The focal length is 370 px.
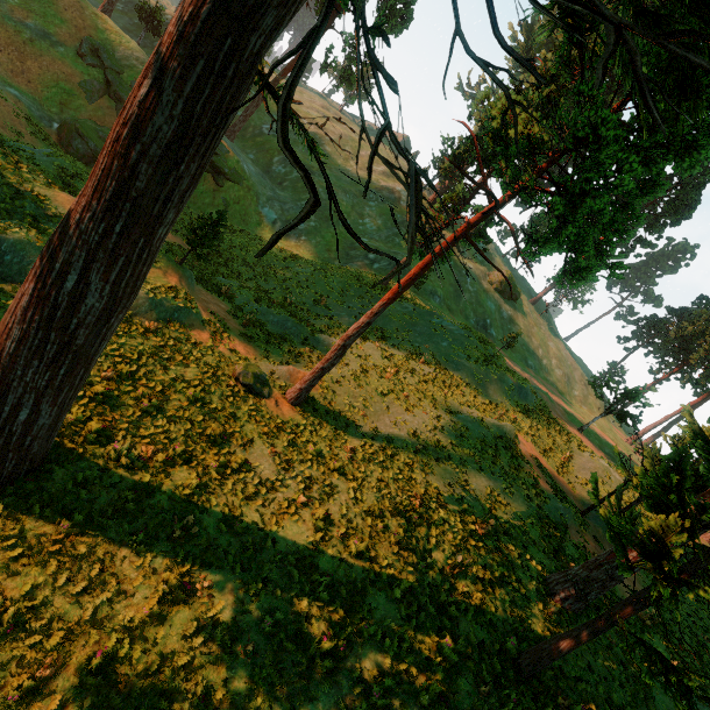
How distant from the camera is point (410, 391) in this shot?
21.8 meters

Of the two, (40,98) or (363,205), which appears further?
(363,205)

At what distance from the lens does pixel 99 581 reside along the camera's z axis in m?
7.81

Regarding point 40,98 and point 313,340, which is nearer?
point 313,340

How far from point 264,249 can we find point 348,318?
87.7 feet

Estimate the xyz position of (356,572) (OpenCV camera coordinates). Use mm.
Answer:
(58, 6112, 10387)

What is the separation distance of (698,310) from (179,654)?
262ft

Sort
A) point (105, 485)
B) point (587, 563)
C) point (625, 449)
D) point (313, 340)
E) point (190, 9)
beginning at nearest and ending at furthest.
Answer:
point (190, 9), point (105, 485), point (587, 563), point (313, 340), point (625, 449)

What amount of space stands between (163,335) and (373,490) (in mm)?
10455

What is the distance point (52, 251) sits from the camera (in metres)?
6.50

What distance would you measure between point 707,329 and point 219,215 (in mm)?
70953

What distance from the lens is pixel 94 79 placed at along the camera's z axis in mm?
31991

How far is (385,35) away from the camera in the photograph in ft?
20.3

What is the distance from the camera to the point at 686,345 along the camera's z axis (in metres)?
61.1

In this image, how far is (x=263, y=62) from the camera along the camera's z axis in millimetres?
6617

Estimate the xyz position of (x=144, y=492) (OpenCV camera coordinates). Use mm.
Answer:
(-5650, 3725, 10022)

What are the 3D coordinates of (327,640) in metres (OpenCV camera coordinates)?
(-0.61, 6.48, 8.35)

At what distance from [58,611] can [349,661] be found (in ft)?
19.7

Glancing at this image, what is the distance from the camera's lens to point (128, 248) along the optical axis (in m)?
6.60

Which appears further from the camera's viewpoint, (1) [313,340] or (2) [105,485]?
(1) [313,340]

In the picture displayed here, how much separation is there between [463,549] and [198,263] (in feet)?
85.0

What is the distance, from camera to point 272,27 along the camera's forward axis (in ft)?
18.5

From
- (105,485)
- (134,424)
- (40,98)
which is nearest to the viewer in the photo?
(105,485)
